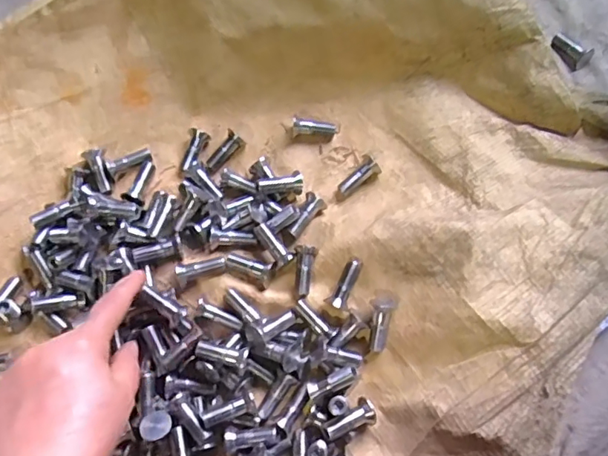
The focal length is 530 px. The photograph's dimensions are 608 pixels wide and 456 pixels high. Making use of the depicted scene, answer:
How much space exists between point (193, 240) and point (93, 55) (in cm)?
17.3

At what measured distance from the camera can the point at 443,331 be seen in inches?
13.71

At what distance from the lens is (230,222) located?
0.408 meters

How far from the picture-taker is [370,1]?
39.8cm

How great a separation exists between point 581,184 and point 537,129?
0.186 ft

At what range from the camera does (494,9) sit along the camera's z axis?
0.396 metres

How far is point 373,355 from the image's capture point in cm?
37.4

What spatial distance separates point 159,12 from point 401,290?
0.290 metres

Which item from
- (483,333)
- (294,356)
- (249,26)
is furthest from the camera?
(249,26)

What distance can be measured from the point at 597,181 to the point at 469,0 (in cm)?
16.8

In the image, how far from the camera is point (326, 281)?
38.8 cm

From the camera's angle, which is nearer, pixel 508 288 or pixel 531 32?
pixel 508 288

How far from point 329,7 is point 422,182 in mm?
150

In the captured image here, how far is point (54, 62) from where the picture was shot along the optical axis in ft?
1.447

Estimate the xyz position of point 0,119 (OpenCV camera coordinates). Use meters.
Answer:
(-0.237, -0.085, 0.435)

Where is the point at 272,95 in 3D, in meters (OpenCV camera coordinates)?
(-0.026, -0.111, 0.448)

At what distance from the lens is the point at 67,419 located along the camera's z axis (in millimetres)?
288

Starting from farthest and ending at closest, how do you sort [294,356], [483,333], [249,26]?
[249,26]
[294,356]
[483,333]

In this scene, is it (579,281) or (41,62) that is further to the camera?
(41,62)

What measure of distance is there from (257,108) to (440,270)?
207mm

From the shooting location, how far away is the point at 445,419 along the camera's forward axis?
328mm

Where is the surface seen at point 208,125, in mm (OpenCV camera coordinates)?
(-80, -87, 459)

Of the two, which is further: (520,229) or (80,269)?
(80,269)
